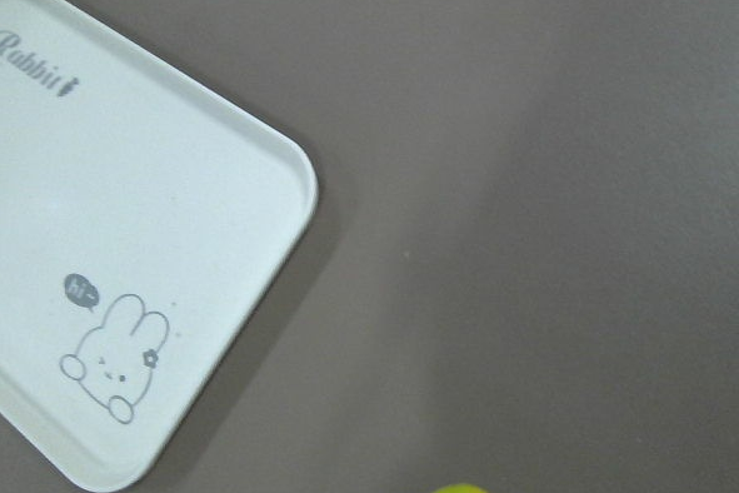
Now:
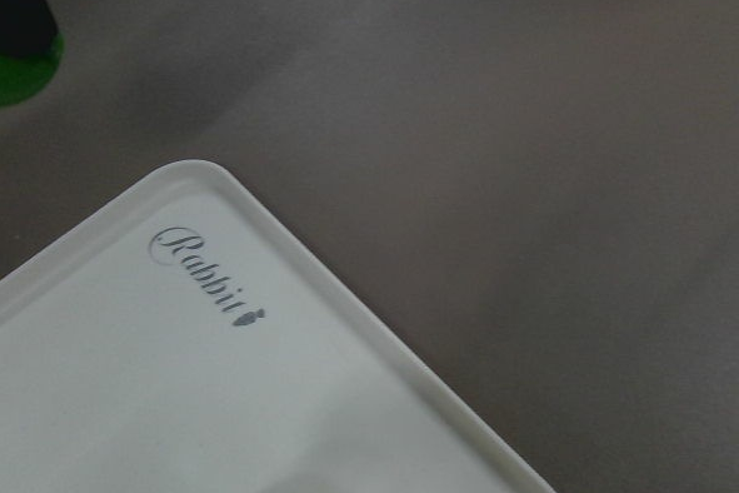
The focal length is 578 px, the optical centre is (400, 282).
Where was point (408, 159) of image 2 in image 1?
[304, 6]
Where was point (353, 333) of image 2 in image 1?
[270, 155]
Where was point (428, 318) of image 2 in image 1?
[326, 134]
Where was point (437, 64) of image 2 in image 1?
out of view
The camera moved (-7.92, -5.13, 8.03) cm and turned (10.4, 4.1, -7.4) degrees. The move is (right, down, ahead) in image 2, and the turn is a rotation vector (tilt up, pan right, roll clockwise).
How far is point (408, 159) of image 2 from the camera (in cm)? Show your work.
In image 1: (304, 6)
Lens distortion: small
Corrected for the turn = (304, 6) rotated by (-10.4, -4.1, 7.4) degrees = (297, 111)
Shift in x = 297 - 408 = -111 px
Pixels from centre = 297 - 400 = -103 px
Depth = (focal length × move right - pixels from centre × move ahead) / shift = (578 × (-7.92) - (-103) × 8.03) / (-111) = (-4577.76 - (-827.09)) / (-111) = -3750.67 / (-111) = 33.8 cm
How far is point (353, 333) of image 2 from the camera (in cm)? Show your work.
In image 1: (270, 155)
Lens distortion: small
Corrected for the turn = (270, 155) rotated by (-10.4, -4.1, 7.4) degrees = (240, 242)
Shift in x = 240 - 353 = -113 px
Pixels from centre = 240 - 400 = -160 px
Depth = (focal length × move right - pixels from centre × move ahead) / shift = (578 × (-7.92) - (-160) × 8.03) / (-113) = (-4577.76 - (-1284.8)) / (-113) = -3292.96 / (-113) = 29.1 cm
